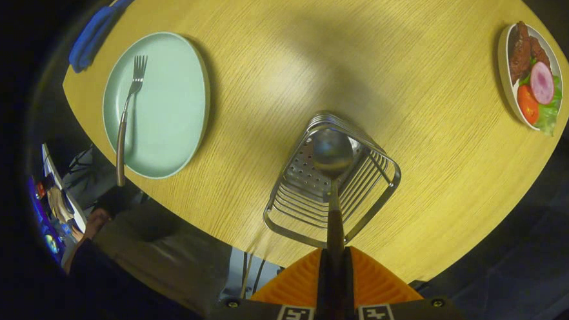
At what distance from the camera does the surface at (478, 32) appear? Use inches. Tell me briefly. Close to 5.3 inches.
At what distance from the camera does the holder at (306, 176) appear? Use inches. Tell me briefly. Close to 9.5 inches.
At what distance from the camera does the plate at (172, 114) appear? Use inches. Tell me briefly. Close to 9.4 inches.
At what distance from the camera does the surface at (447, 79) appear? Use inches. Tell me briefly. Close to 6.9 inches.
